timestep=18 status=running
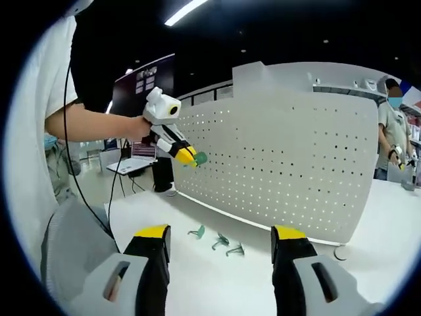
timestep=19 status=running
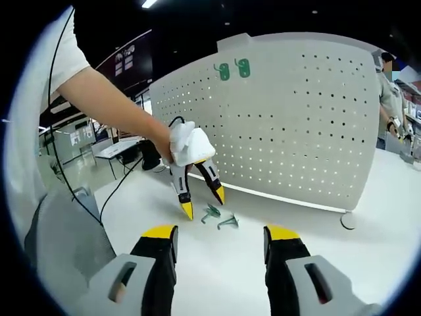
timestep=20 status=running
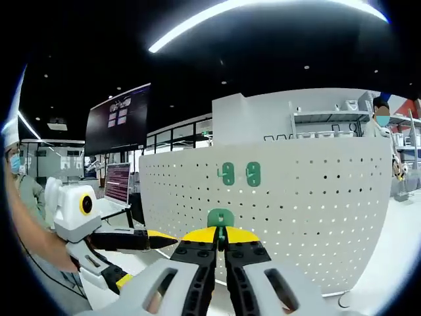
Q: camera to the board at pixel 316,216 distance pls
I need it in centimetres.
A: About 18.3cm
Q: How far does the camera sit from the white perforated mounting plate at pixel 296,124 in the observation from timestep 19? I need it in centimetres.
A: About 23.9cm
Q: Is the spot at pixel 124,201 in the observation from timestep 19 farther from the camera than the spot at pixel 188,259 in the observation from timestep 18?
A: Yep
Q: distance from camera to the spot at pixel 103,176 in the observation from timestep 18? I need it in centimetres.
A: About 289.6cm
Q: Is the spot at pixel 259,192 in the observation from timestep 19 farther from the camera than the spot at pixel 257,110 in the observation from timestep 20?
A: Nope
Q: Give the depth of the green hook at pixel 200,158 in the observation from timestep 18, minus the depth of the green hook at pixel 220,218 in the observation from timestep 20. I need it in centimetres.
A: 16.5cm
